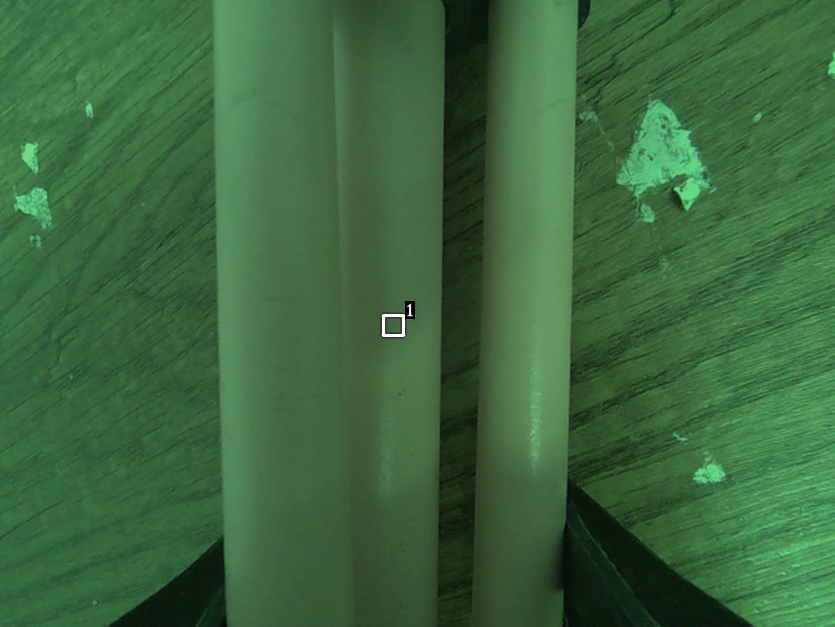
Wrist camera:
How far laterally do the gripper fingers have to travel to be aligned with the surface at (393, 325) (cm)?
Left 0.5 centimetres
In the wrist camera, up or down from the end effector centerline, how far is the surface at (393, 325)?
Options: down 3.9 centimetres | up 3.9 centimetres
up 3.9 centimetres
